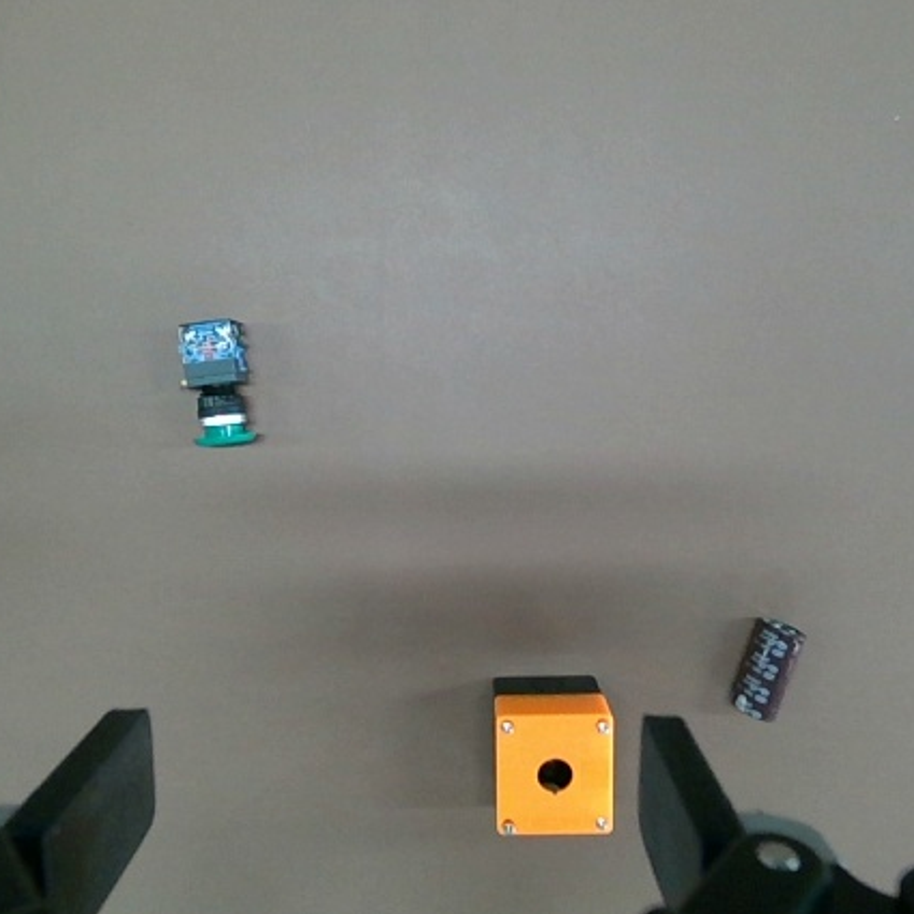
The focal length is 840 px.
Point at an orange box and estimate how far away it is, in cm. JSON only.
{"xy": [555, 758], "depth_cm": 50.9}
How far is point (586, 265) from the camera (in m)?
0.54
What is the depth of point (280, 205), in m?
0.53
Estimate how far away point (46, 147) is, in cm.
53.0
